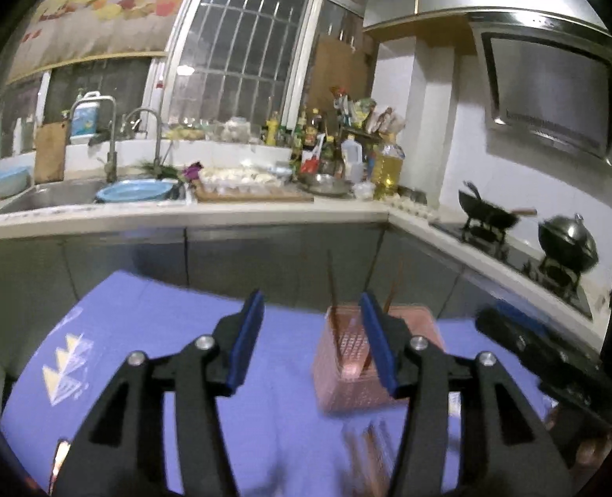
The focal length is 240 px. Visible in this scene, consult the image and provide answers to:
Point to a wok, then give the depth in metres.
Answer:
(491,218), 0.701 metres

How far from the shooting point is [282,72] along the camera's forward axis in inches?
45.25

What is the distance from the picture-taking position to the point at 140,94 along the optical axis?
747 millimetres

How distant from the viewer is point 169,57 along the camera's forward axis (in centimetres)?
72.5

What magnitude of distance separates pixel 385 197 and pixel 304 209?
0.52m

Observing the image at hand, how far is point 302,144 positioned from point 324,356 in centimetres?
114.1

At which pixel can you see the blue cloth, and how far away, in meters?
[158,337], 0.317 meters

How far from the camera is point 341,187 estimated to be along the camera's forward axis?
38.95 inches

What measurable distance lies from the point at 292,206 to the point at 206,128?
66.2cm

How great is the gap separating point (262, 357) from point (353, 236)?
63.6cm

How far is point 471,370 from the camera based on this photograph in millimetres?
63

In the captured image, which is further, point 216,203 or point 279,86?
point 279,86

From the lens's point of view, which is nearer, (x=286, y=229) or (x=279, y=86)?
(x=286, y=229)

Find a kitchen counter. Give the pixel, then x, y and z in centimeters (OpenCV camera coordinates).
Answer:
(190, 216), at (-29.3, -8.0, 56.0)

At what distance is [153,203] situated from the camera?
54.2 centimetres

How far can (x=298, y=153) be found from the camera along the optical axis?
3.821ft

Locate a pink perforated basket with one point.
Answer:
(349, 369)

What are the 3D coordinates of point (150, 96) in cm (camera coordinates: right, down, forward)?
(-70.9, -67.7, 76.7)

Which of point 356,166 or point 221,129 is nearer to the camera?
point 221,129

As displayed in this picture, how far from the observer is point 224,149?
1004mm

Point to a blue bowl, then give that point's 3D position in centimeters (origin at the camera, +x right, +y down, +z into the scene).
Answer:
(131, 190), at (-56.0, -17.9, 61.2)

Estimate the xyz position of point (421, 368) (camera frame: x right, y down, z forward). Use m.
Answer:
(0.036, 0.039, 0.065)
